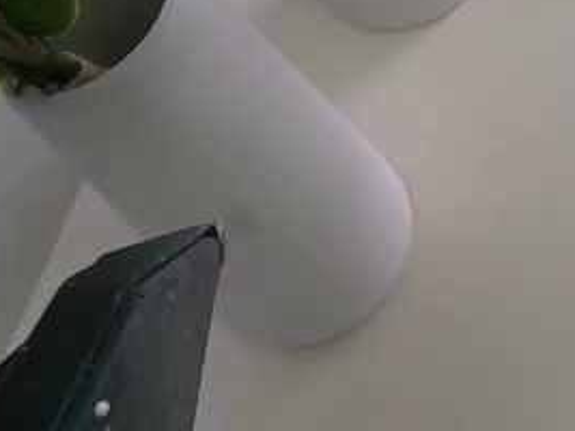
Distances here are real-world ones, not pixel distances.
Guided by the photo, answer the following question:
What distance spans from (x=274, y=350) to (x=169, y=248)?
23.4 cm

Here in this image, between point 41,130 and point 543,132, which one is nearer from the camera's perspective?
point 41,130

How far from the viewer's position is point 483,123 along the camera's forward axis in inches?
12.84

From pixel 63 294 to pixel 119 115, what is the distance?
14.5 centimetres

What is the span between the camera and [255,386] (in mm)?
320

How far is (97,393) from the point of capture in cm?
6.9

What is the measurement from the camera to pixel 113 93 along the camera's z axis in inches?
8.51

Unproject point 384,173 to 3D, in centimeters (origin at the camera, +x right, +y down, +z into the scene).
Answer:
(3.5, -1.5, 29.9)

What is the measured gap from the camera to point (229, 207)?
0.253m

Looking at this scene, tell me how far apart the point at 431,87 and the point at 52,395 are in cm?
29.6

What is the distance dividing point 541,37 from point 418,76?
2.09 inches

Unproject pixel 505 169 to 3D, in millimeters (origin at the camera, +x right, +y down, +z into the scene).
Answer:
(82, -17, 312)

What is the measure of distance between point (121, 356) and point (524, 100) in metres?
0.276

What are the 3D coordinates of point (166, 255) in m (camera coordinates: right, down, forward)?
(-0.012, 0.004, 0.090)

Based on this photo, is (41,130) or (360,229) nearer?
(41,130)

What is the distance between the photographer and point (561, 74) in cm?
32.0

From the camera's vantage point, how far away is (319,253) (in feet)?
0.911

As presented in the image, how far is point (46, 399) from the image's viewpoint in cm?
6.8

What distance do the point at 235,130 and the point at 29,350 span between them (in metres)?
0.169

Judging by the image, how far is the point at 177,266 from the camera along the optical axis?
3.56 inches
